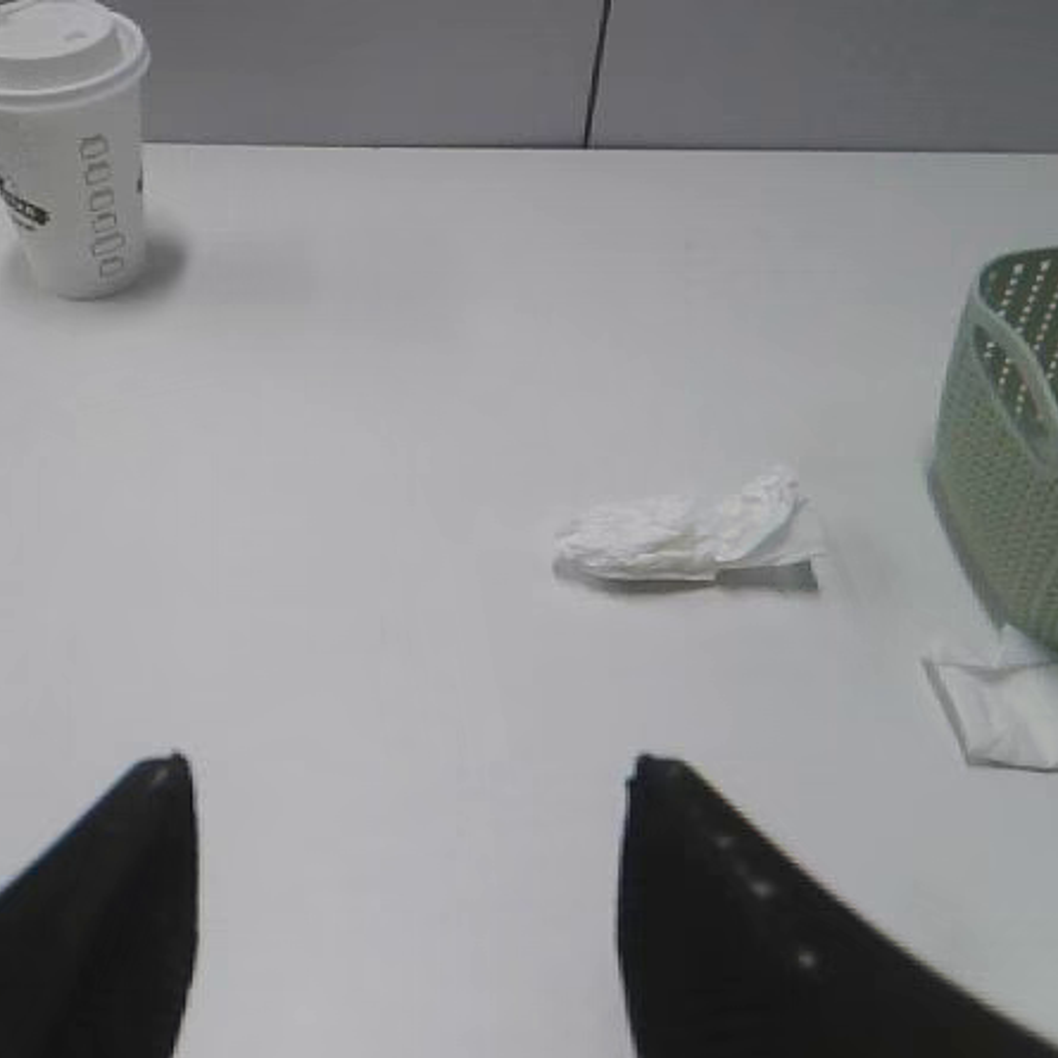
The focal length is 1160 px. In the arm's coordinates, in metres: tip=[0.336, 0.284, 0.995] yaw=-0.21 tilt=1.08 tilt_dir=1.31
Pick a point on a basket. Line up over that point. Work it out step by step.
Basket: at (1037, 438)
Where the gripper would land: below the picture
Offset right in the picture ≈ 0.234 m
Offset up in the picture ≈ 0.240 m
Picture right, in the arm's axes = (cos(yaw), sin(yaw)) = (cos(-0.21), sin(-0.21)) = (0.978, -0.208)
Picture up, in the arm's axes = (-sin(yaw), cos(yaw)) = (0.208, 0.978)
Move = offset right × picture right + offset up × picture up = 0.234 × (0.978, -0.208) + 0.240 × (0.208, 0.978) = (0.279, 0.186) m
New position = tip + move = (0.336, 0.284) + (0.279, 0.186) = (0.615, 0.470) m
Distance to move = √(0.279² + 0.186²) = 0.335 m
Lined up before moving (within 0.02 m)? 0.335 ≥ 0.02, so no
